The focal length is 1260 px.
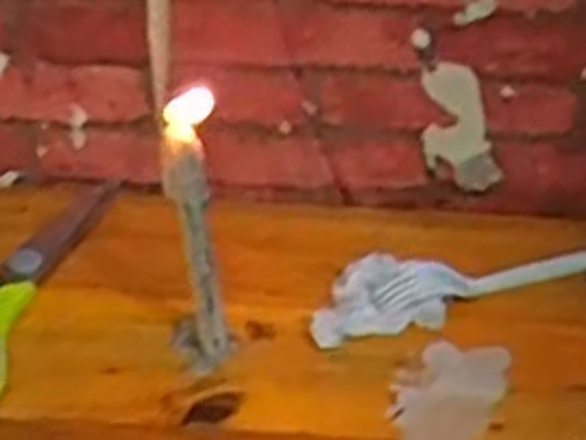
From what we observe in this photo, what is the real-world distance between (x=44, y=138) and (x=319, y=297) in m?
0.180

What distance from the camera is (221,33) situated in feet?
2.100

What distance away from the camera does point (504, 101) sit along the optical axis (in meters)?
0.656

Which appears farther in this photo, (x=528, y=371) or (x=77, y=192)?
(x=77, y=192)

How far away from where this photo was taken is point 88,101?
2.224 ft

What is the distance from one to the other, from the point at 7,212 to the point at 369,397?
23.6cm

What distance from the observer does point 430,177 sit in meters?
0.684

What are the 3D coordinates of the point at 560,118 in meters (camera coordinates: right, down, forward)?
(0.140, -0.053, 0.652)

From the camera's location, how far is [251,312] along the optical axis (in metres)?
0.624

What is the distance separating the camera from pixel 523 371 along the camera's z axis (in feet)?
1.934

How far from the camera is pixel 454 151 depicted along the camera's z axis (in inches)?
26.53

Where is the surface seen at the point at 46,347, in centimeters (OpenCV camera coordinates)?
(-11.6, 6.0, 60.0)

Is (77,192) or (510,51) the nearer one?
(510,51)

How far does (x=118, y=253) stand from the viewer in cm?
66.3

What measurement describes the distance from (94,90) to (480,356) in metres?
0.248

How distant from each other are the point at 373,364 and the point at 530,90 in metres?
0.170

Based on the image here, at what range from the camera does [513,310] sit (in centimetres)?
61.8

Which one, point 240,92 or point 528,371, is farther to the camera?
point 240,92

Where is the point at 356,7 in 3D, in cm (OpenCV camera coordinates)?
(3.2, -10.6, 62.9)

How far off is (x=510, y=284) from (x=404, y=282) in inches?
2.18

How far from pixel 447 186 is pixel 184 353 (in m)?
0.182
